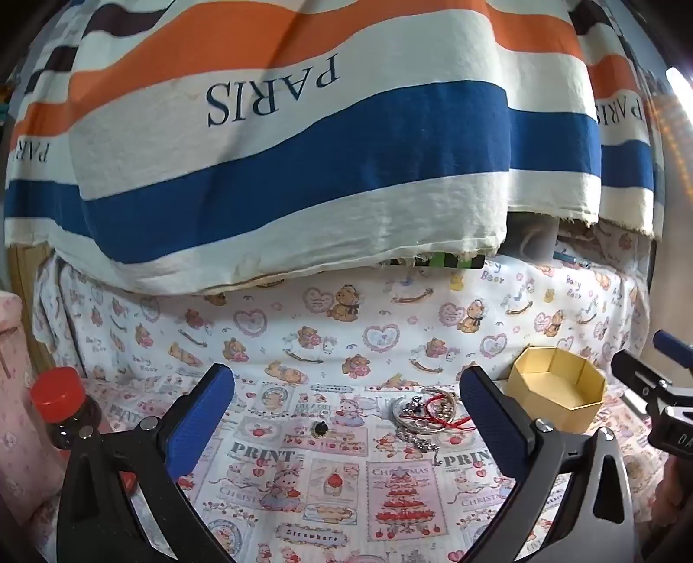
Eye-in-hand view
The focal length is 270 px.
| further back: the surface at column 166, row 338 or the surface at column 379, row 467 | surface at column 166, row 338 |
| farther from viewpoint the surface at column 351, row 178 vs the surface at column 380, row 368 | surface at column 380, row 368 |
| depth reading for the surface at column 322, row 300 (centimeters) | 24.8 |
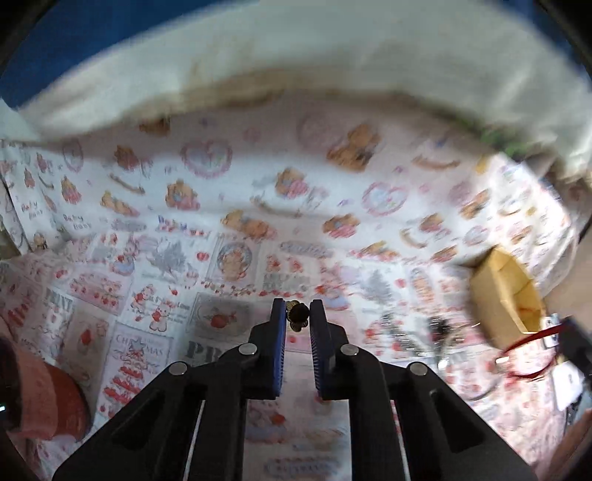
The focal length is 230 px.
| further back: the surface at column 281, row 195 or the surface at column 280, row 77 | surface at column 281, row 195 |
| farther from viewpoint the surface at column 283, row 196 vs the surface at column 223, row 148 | surface at column 283, row 196 |
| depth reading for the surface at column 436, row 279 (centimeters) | 20.2 |
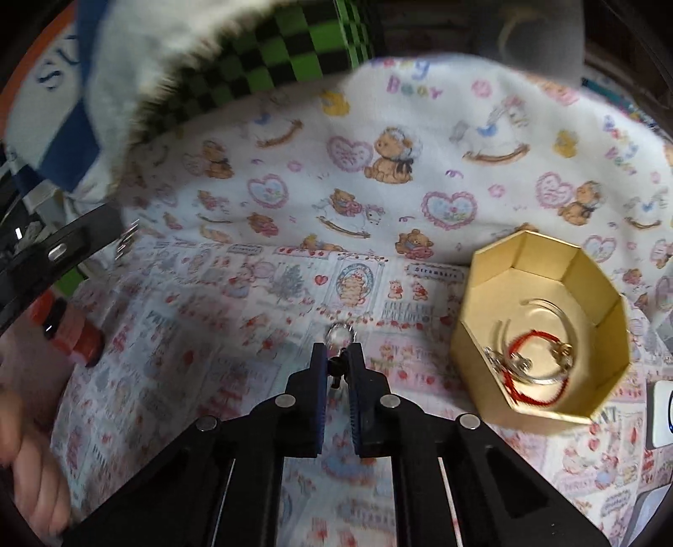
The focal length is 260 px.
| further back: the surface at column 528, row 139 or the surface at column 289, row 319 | surface at column 289, row 319 |
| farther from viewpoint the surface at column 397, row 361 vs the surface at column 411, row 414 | surface at column 397, row 361 |
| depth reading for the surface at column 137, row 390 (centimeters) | 16.2 |
